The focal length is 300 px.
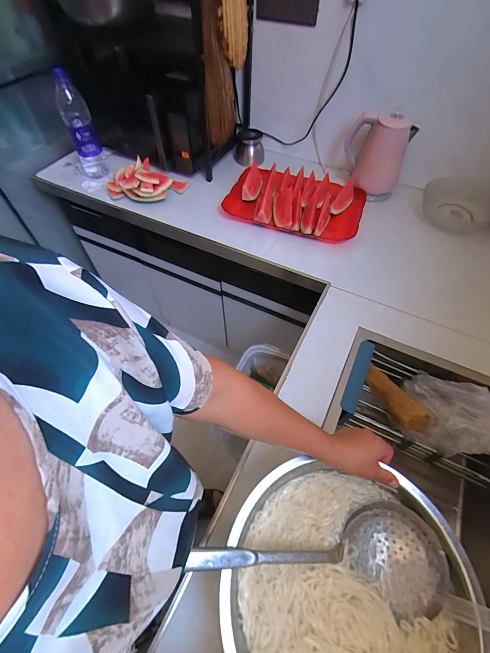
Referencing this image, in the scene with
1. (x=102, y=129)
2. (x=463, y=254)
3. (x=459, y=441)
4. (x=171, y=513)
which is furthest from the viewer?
(x=102, y=129)

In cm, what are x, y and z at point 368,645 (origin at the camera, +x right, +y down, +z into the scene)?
(16.0, 41.3, 39.2)

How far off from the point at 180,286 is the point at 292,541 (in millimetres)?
998

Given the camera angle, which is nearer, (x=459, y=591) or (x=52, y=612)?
(x=52, y=612)

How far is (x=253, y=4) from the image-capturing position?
2.817 ft

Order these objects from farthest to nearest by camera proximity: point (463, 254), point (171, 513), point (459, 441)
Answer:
point (463, 254) → point (459, 441) → point (171, 513)

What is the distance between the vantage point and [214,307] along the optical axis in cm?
123.8

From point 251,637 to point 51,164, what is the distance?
151.8cm

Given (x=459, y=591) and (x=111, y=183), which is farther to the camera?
(x=111, y=183)

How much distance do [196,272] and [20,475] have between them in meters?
1.03

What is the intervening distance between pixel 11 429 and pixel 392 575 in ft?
1.80

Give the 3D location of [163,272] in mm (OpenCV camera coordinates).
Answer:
(-336, -223, 1251)

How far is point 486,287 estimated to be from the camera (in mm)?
910

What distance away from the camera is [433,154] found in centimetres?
95.8

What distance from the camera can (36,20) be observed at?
92.7 cm

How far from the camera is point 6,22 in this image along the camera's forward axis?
3.062 feet

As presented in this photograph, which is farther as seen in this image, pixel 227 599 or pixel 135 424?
pixel 227 599

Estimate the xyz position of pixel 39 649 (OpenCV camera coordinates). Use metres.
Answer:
(-0.113, 0.178, 0.167)

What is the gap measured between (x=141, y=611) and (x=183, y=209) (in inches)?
41.33

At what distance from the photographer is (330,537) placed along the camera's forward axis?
463mm

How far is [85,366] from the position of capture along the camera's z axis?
199mm

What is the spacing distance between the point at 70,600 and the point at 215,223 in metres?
0.98

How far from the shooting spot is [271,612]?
1.351 ft
